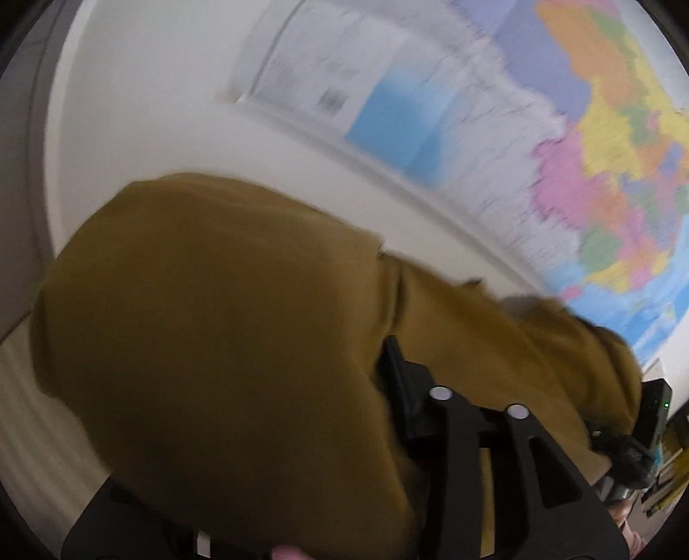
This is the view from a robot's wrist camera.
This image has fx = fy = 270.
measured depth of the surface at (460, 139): 22 centimeters.
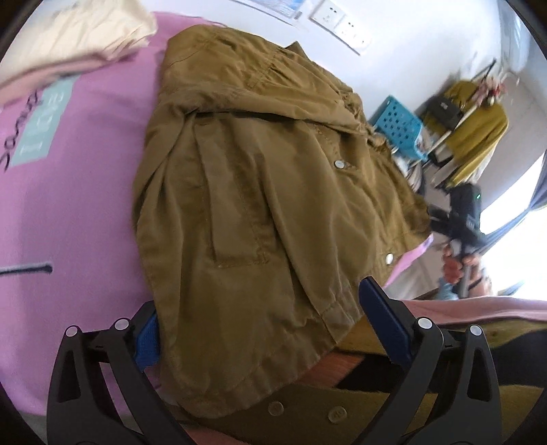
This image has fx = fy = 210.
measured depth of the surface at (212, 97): 16 centimeters.
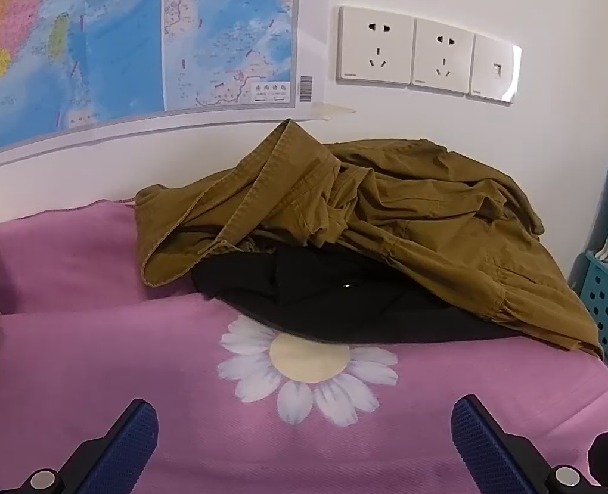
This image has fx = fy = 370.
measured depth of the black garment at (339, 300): 31 centimeters.
